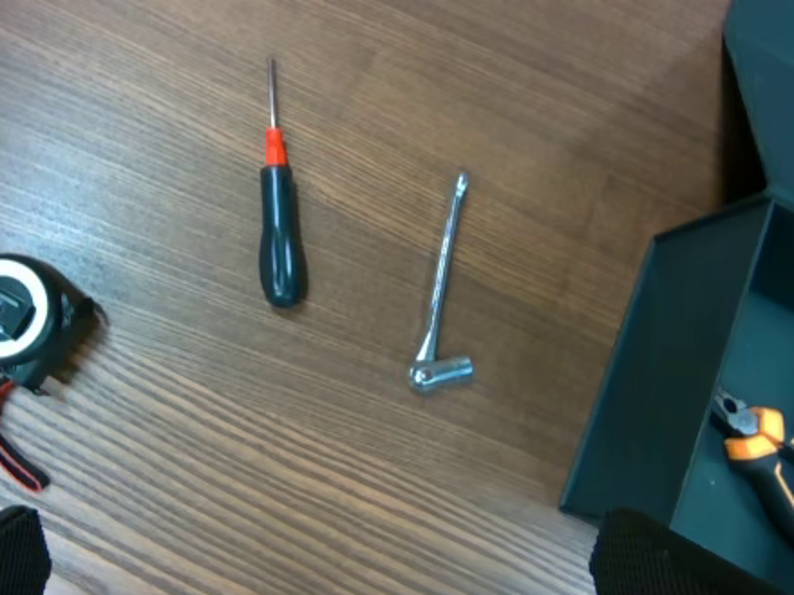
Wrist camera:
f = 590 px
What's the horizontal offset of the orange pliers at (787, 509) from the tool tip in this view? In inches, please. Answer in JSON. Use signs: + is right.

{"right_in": 10.5}

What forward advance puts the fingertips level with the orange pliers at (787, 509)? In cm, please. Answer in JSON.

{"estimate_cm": 18.3}

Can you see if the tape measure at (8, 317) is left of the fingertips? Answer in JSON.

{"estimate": true}

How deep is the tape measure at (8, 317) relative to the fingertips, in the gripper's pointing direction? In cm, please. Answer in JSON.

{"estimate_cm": 16.7}

